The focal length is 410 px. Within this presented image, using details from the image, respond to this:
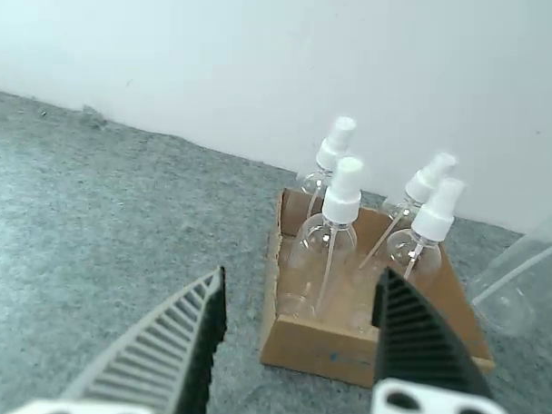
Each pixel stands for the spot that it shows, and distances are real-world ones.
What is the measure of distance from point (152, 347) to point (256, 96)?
43.5 centimetres

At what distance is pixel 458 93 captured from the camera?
47.1cm

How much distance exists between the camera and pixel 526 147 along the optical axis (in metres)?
0.494

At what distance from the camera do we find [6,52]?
19.35 inches

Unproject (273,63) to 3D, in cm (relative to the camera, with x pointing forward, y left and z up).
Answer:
(47.2, 0.3, 16.5)

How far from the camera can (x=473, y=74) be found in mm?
457

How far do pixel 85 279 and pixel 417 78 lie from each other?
0.394m

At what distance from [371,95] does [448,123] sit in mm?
98

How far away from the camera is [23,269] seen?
303mm

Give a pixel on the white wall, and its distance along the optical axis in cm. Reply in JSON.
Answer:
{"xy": [253, 65], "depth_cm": 47.5}

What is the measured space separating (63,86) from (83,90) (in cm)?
2.5

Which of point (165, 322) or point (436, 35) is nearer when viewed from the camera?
point (165, 322)

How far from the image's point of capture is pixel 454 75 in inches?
18.12

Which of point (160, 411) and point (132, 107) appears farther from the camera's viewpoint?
point (132, 107)

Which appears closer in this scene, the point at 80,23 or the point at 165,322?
the point at 165,322

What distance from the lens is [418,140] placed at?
508 millimetres

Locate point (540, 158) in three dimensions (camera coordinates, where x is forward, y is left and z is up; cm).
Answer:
(49.8, -31.6, 5.8)

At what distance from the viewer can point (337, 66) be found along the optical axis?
18.53 inches
